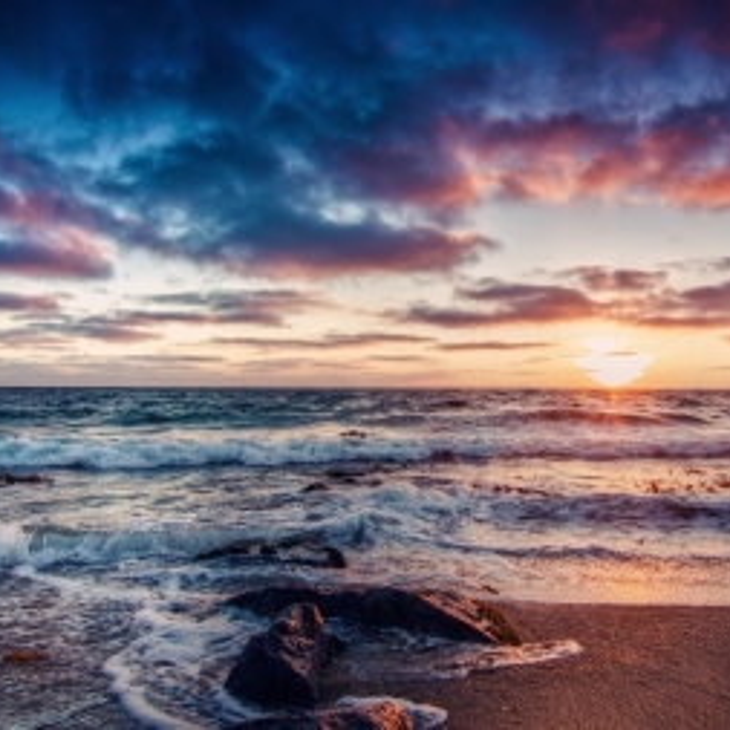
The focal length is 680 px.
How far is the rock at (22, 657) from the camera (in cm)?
592.6
